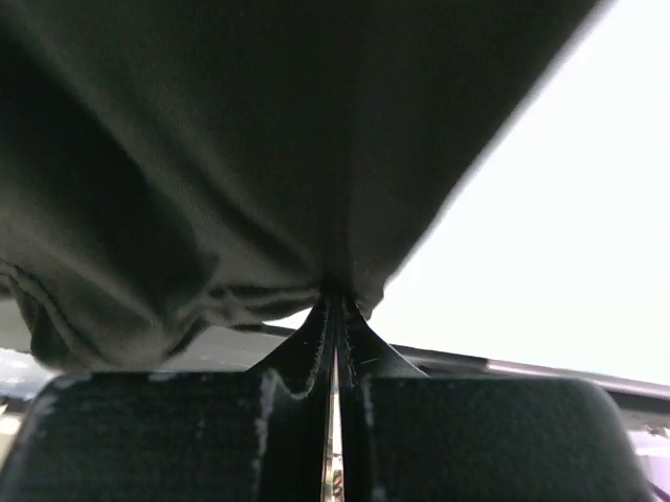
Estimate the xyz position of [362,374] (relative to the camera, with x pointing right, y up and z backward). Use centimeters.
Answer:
(0.5, -2.5, -7.9)

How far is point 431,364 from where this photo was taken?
0.742 feet

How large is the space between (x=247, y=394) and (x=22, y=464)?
0.057 feet

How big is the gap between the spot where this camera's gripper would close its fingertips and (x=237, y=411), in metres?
0.116

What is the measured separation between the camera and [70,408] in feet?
0.111

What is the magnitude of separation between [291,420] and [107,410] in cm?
2.0

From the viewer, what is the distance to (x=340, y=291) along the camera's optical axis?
147 millimetres

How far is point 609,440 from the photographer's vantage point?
3.2cm

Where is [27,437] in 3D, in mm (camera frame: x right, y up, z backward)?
(-25, -16, -33)

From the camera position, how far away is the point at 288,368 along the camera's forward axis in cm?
8.2

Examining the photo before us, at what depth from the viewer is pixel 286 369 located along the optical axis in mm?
81

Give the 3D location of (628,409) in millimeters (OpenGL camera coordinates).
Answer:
(191, -108, -266)

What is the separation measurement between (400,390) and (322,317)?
3.32 inches

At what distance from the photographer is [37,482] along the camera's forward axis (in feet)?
0.100

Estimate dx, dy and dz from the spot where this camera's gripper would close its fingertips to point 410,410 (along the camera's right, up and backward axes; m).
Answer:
(0.007, 0.003, 0.116)

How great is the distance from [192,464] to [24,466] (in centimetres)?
1.3

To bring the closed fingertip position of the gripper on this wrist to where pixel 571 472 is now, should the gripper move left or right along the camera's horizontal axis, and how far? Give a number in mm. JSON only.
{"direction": "right", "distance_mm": 19}

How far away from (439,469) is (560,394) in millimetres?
12

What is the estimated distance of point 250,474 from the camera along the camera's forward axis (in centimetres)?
3.1

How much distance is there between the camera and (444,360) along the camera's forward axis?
0.227m

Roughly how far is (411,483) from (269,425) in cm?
1.3
